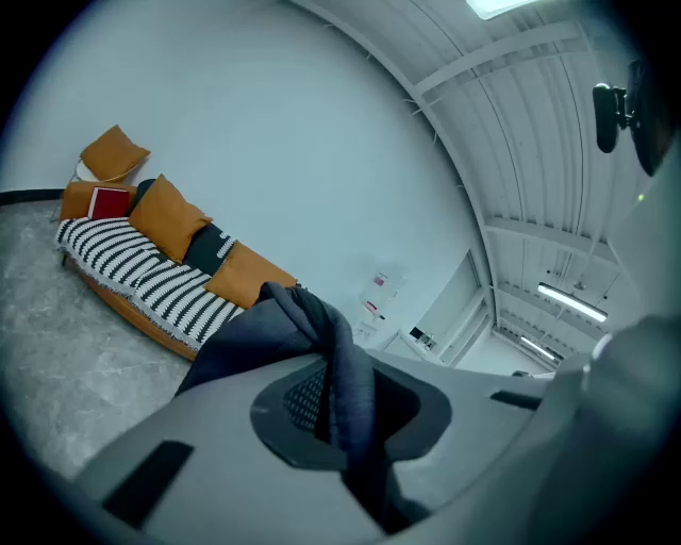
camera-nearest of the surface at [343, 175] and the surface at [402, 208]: surface at [343, 175]
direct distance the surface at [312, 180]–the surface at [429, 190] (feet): 4
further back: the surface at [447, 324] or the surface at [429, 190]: surface at [447, 324]
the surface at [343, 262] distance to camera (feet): 5
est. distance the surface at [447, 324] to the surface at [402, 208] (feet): 9
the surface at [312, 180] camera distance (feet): 4
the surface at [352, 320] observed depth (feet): 4
